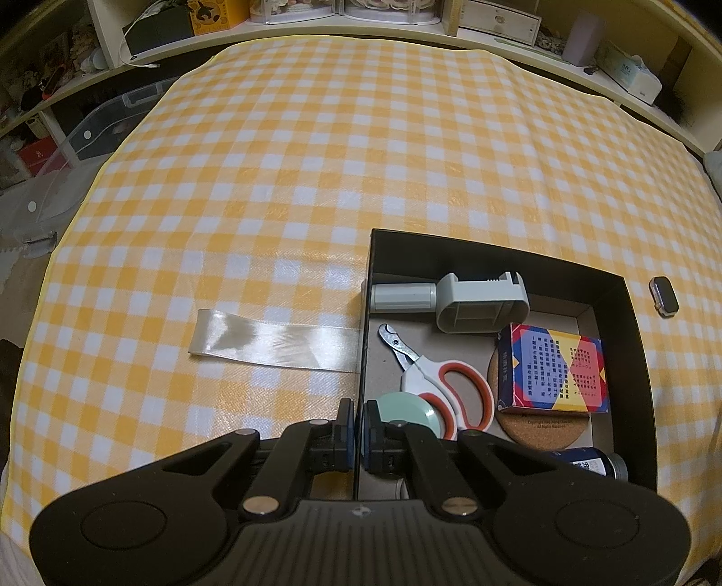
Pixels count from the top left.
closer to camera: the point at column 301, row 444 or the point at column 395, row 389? The point at column 301, row 444.
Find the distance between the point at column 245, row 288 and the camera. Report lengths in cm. Approximately 23.9 cm.
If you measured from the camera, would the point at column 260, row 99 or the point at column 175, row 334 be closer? The point at column 175, row 334.
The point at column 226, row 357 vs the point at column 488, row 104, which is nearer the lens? The point at column 226, row 357.
